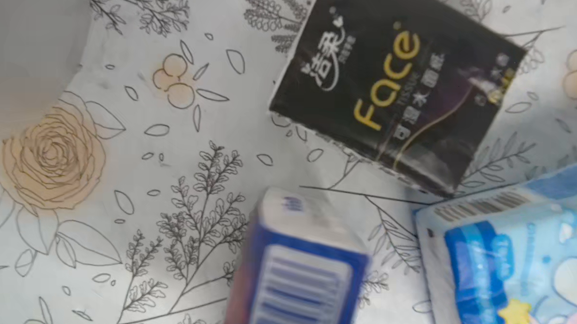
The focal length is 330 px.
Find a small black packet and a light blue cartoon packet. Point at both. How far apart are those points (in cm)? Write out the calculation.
Small black packet: pixel (397, 78), depth ≈ 9.2 cm
Light blue cartoon packet: pixel (564, 261), depth ≈ 9.2 cm
Gap across the image ≈ 6.8 cm
Depth gap = 9.2 - 9.2 = 0.0 cm
Total distance = sqrt(gap across the image^2 + depth gap^2) = sqrt(6.8^2 + 0.0^2) = 6.8 cm
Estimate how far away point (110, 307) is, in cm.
12.4
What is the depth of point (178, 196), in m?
0.119
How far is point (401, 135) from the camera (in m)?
0.094
